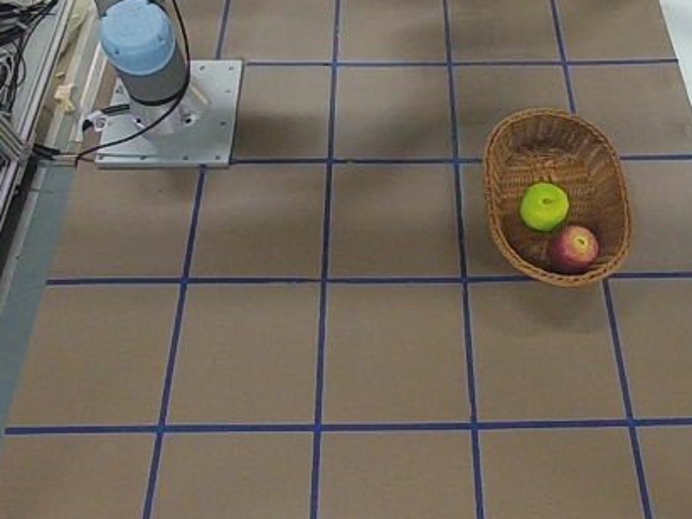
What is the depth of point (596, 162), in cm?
113.0
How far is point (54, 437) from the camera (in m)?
0.941
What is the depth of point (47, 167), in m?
2.133
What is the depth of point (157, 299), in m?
1.049
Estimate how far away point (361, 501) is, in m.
0.894
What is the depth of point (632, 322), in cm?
102.4
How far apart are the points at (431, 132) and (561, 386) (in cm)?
52.1
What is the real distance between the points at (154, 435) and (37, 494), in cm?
17.3
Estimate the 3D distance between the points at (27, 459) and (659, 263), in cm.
105.0
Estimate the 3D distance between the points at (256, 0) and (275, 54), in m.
0.168
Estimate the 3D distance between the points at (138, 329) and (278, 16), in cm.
72.1
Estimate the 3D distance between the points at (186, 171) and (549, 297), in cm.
70.0
